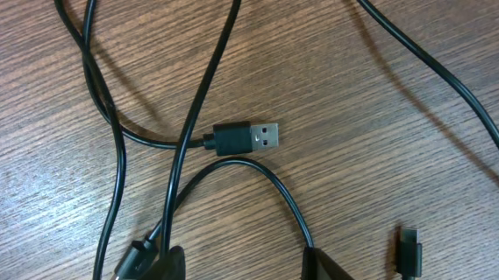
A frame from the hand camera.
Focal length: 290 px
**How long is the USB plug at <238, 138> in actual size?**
34 millimeters.

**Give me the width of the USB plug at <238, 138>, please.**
14 millimeters.

